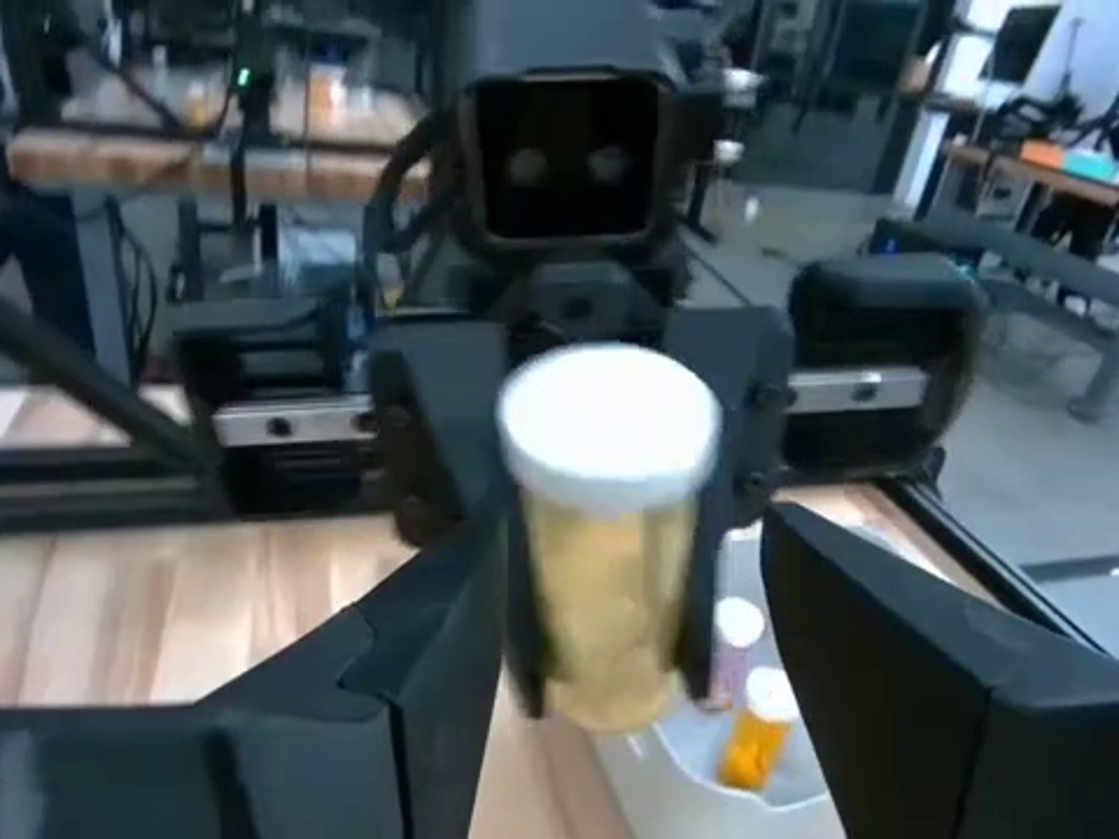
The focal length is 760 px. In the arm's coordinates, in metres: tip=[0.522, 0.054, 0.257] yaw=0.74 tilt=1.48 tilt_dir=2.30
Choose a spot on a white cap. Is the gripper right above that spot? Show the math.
White cap: pixel (611, 416)
Spot straight below the gripper: (636, 607)
Gap right in the picture ≈ -0.007 m
Gap up in the picture ≈ 0.008 m
Picture right, in the arm's axes = (cos(yaw), sin(yaw)) = (cos(0.74), sin(0.74)) = (0.738, 0.674)
Picture up, in the arm's axes = (-sin(yaw), cos(yaw)) = (-0.674, 0.738)
Move = gap right × picture right + gap up × picture up = -0.007 × (0.738, 0.674) + 0.008 × (-0.674, 0.738) = (-0.011, 0.001) m
Goal = tip + move = (0.522, 0.054) + (-0.011, 0.001) = (0.511, 0.055) m
Distance to move = √((-0.011)² + 0.001²) = 0.011 m
Lined up (within 0.02 m)? 0.011 < 0.02, so yes
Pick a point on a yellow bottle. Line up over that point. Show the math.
Yellow bottle: pixel (772, 711)
Spot straight below the gripper: (636, 607)
Gap right in the picture ≈ 0.105 m
Gap up in the picture ≈ 0.160 m (measured parallel to the ground, though from here the point appears below the landing spot)
Picture right, in the arm's axes = (cos(yaw), sin(yaw)) = (cos(0.74), sin(0.74)) = (0.738, 0.674)
Picture up, in the arm's axes = (-sin(yaw), cos(yaw)) = (-0.674, 0.738)
Move = gap right × picture right + gap up × picture up = 0.105 × (0.738, 0.674) + 0.160 × (-0.674, 0.738) = (-0.030, 0.189) m
Goal = tip + move = (0.522, 0.054) + (-0.030, 0.189) = (0.492, 0.243) m
Distance to move = √((-0.030)² + 0.189²) = 0.191 m
Lined up before moving (within 0.02 m)? 0.191 ≥ 0.02, so no
